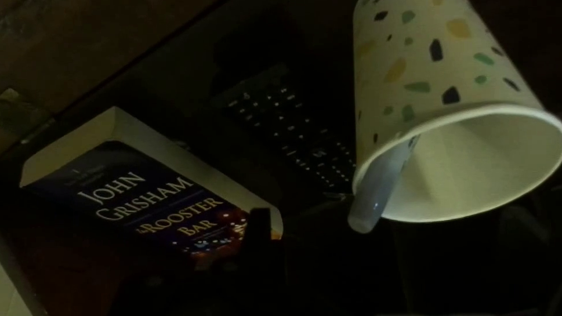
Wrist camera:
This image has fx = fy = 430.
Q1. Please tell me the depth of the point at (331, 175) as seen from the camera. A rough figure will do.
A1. Approximately 34 cm

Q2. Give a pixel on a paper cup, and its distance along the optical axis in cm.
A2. (427, 57), 17 cm

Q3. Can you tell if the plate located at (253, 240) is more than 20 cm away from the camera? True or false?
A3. There isn't a plate in this view.

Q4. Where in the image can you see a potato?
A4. There isn't a potato in this view.

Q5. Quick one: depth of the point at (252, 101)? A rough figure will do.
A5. Approximately 26 cm

